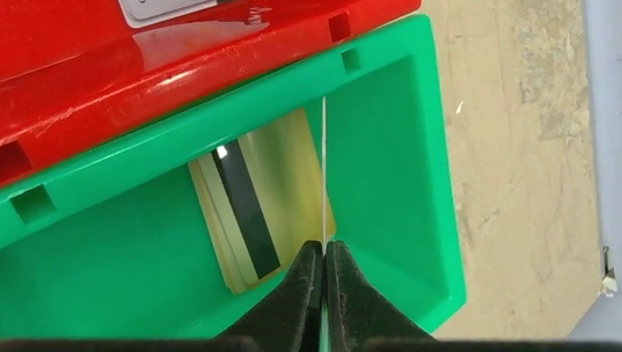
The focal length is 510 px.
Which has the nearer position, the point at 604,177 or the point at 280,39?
the point at 280,39

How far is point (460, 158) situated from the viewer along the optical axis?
0.312 m

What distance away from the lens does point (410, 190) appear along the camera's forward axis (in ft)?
0.638

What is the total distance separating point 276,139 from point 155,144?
0.107m

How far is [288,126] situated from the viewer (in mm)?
222

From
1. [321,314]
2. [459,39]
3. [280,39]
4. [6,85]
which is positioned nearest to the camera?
[321,314]

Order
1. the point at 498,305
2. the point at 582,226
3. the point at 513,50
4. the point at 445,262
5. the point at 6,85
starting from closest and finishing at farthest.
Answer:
the point at 6,85 → the point at 445,262 → the point at 513,50 → the point at 498,305 → the point at 582,226

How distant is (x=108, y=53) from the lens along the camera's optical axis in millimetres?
157

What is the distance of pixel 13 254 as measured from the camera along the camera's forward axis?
17.6cm

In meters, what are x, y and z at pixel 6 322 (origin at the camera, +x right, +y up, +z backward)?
(-0.108, -0.052, -0.180)

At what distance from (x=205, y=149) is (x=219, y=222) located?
9.7 cm

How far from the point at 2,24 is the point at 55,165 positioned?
3.14 inches

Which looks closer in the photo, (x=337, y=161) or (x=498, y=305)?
(x=337, y=161)

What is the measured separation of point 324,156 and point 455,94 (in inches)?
4.79

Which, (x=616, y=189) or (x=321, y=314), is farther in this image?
(x=616, y=189)

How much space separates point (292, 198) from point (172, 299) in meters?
0.068

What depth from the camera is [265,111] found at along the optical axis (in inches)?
5.13

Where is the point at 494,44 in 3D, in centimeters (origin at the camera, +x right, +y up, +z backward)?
(11.3, 8.1, -30.8)

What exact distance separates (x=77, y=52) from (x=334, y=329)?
0.139m

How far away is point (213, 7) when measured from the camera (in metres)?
0.193

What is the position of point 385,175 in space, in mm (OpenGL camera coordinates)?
(30, 0, -202)

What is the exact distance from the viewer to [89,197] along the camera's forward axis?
0.362 ft

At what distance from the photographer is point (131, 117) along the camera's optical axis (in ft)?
0.371
